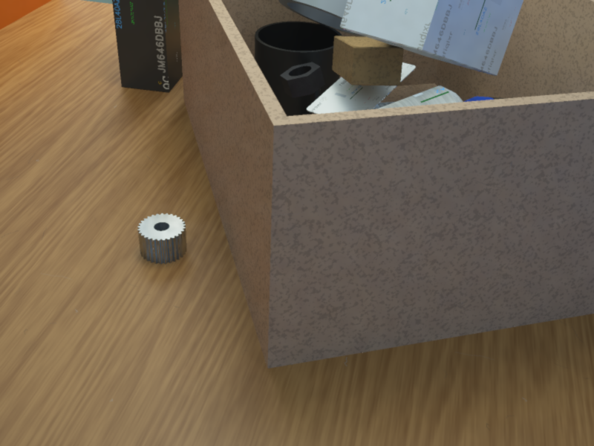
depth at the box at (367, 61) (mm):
525
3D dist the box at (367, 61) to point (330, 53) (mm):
134
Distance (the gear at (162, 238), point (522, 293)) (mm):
255
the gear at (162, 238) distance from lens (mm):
510
